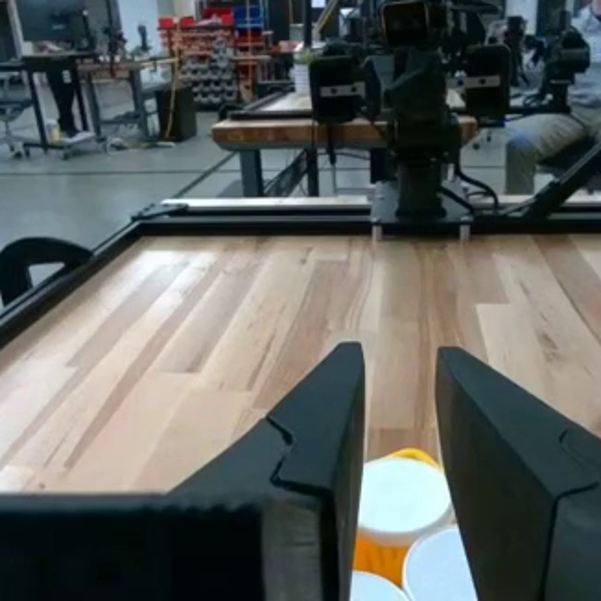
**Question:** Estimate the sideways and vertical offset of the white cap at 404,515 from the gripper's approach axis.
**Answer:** right by 1.0 centimeters, then down by 11.4 centimeters

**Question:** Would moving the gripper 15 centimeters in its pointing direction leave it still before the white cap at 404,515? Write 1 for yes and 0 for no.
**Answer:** 0

